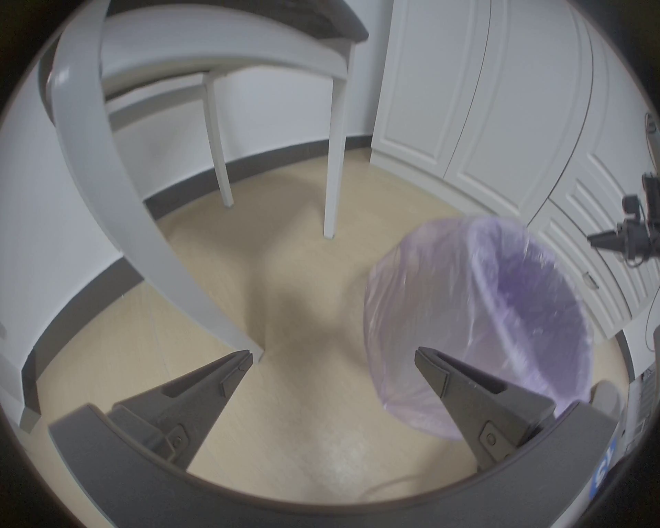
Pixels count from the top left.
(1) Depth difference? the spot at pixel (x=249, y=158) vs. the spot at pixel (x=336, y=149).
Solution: 0.324 m
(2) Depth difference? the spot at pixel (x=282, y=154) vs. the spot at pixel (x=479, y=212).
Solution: 0.124 m
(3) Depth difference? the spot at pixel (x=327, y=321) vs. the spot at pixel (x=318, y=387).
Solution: 0.075 m
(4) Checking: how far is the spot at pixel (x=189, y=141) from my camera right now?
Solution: 0.423 m
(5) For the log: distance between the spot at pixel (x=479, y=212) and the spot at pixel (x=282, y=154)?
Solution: 0.903 m
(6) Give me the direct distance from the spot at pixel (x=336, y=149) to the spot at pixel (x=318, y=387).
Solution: 0.420 m
